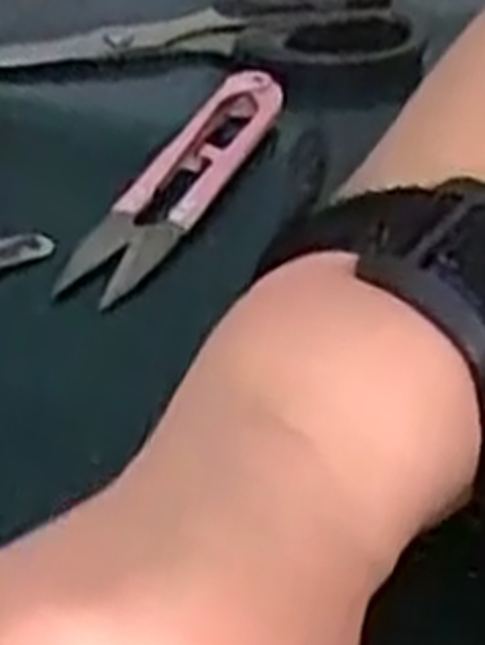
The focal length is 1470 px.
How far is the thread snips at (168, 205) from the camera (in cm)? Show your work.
Edges: (257, 71), (58, 297)
True size ≈ 8.2 cm
Size in pixels = √((257 - 58)² + (297 - 71)²) = 301 px
Distance from the camera = focal length · true size / size in pixels = 1470 · 8.2 / 301 = 40.0 cm
